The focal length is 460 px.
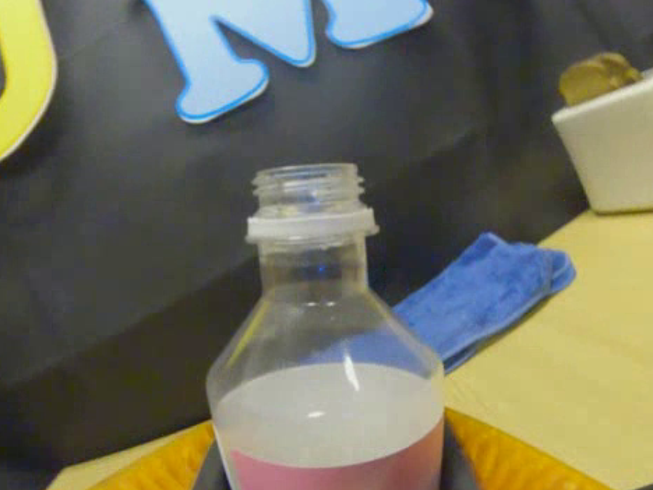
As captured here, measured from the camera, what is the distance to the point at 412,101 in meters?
0.459

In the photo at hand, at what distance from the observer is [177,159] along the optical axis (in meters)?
0.437

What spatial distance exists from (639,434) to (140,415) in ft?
1.590

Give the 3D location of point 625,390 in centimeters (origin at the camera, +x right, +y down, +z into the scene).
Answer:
(17.5, 10.0, 20.7)

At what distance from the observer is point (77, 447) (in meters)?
0.451

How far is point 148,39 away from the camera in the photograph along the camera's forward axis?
0.422m

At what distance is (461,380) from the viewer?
0.327 m

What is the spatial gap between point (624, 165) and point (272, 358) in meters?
0.391

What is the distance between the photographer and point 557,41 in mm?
466

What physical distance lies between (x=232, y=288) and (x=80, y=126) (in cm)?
26.5

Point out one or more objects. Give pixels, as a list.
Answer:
- water bottle [320,325]

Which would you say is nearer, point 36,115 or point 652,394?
point 652,394

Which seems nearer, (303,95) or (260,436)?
(260,436)

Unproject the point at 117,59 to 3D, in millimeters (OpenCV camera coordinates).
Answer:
(-235, -233, 421)

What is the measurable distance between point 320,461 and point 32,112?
0.522m

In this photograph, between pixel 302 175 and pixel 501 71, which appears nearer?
pixel 302 175

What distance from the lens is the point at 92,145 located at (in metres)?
0.426

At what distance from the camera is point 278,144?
0.446 metres
